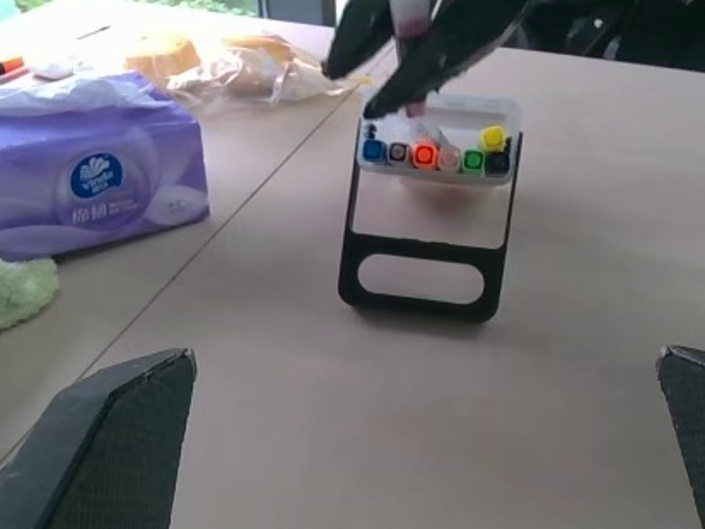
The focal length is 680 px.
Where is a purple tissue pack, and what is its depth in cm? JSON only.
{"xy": [69, 164], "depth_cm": 32.0}
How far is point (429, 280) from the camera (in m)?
0.329
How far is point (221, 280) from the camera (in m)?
0.345
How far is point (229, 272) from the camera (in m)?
0.349
